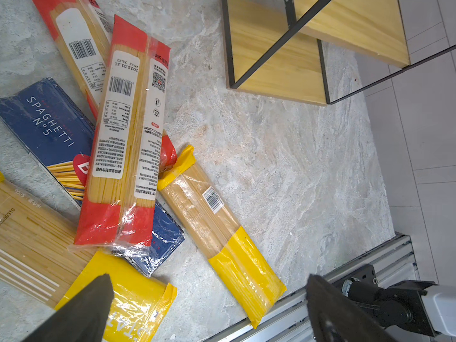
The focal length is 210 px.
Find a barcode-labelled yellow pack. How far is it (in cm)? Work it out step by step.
Position in the image: (221, 234)
Edge pixels: (173, 165), (269, 309)
Size in pixels = sqrt((269 - 173)^2 + (309 - 165)^2) = 173 px
Real size ≈ 28.0 cm
Distance from the camera = focal length * real size / size in pixels = 210 * 28.0 / 173 = 34.0 cm
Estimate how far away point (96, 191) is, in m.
0.249
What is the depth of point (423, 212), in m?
0.601
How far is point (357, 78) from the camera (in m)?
0.647
